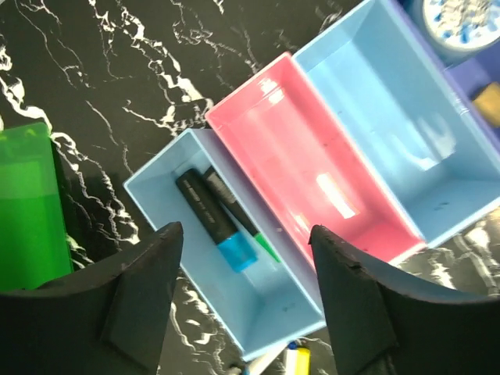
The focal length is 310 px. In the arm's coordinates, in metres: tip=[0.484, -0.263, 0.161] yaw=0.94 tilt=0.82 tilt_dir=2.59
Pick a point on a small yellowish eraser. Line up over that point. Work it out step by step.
Small yellowish eraser: pixel (487, 101)
Where the gripper would land: (257, 210)
Gap right in the picture ~ 0.191 m
Gap up in the picture ~ 0.091 m
Picture right, in the arm's axes = (cos(yaw), sin(yaw)) = (cos(0.94), sin(0.94)) = (0.590, 0.808)
Picture up, in the arm's axes = (-sin(yaw), cos(yaw)) = (-0.808, 0.590)
Move = gap right * picture right + gap up * picture up = 0.191 * (0.590, 0.808) + 0.091 * (-0.808, 0.590) = (0.039, 0.208) m
New position = tip + move = (0.484, -0.263) + (0.039, 0.208) = (0.523, -0.055) m
Distance to move = sqrt(0.039**2 + 0.208**2) = 0.212 m
Lined up to begin with (within 0.02 m)? 0.212 >= 0.02, so no
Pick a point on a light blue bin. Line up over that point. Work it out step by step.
Light blue bin: pixel (266, 305)
Where the gripper would land: (257, 210)
Gap right in the picture ~ 0.007 m
Gap up in the picture ~ -0.099 m
Picture right, in the arm's axes = (cos(yaw), sin(yaw)) = (cos(0.94), sin(0.94)) = (0.590, 0.808)
Picture up, in the arm's axes = (-sin(yaw), cos(yaw)) = (-0.808, 0.590)
Move = gap right * picture right + gap up * picture up = 0.007 * (0.590, 0.808) + (-0.099) * (-0.808, 0.590) = (0.084, -0.053) m
New position = tip + move = (0.484, -0.263) + (0.084, -0.053) = (0.568, -0.316) m
Distance to move = sqrt(0.084**2 + (-0.053)**2) = 0.099 m
Lined up to begin with (within 0.02 m)? 0.099 >= 0.02, so no
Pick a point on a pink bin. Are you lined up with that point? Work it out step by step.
Pink bin: pixel (275, 124)
Where the gripper would land: (257, 210)
Gap right in the picture ~ 0.012 m
Gap up in the picture ~ 0.073 m
Picture right, in the arm's axes = (cos(yaw), sin(yaw)) = (cos(0.94), sin(0.94)) = (0.590, 0.808)
Picture up, in the arm's axes = (-sin(yaw), cos(yaw)) = (-0.808, 0.590)
Move = gap right * picture right + gap up * picture up = 0.012 * (0.590, 0.808) + 0.073 * (-0.808, 0.590) = (-0.052, 0.053) m
New position = tip + move = (0.484, -0.263) + (-0.052, 0.053) = (0.432, -0.210) m
Distance to move = sqrt((-0.052)**2 + 0.053**2) = 0.074 m
Lined up (within 0.02 m)? 0.074 >= 0.02, so no
